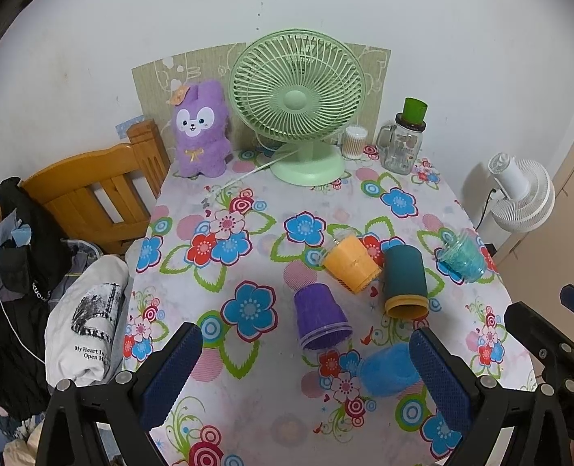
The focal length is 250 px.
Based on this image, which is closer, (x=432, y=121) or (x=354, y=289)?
(x=354, y=289)

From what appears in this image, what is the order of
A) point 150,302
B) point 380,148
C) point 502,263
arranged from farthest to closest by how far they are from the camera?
point 502,263, point 380,148, point 150,302

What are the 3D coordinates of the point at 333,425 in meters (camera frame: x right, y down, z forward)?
(0.056, 0.247, 0.247)

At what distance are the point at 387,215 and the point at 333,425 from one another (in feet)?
1.281

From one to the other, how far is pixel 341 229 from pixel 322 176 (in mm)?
143

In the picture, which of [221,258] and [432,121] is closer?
[221,258]

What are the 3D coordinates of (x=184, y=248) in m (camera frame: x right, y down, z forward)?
(-0.190, 0.025, 0.436)

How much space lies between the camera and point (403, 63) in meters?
0.463

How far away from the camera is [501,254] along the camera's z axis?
3.596 feet

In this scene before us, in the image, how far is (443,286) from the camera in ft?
1.204

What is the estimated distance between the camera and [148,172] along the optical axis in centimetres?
58.4

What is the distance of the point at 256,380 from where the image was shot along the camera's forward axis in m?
0.292

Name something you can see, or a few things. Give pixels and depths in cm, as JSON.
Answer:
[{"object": "green cap", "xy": [415, 111], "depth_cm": 44.0}, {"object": "wooden chair", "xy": [95, 197], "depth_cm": 63.7}, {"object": "flowered tablecloth", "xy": [260, 416], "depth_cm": 25.9}, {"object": "blue cup", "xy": [387, 369], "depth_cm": 22.6}, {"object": "purple cup", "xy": [320, 318], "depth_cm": 28.2}, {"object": "purple plush toy", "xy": [200, 129], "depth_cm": 48.3}]

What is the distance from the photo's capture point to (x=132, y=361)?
11.74 inches

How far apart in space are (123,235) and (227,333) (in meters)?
0.660

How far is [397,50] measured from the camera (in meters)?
0.435

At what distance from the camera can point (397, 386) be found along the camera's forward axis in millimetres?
220

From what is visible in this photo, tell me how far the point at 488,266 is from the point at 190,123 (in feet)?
2.297
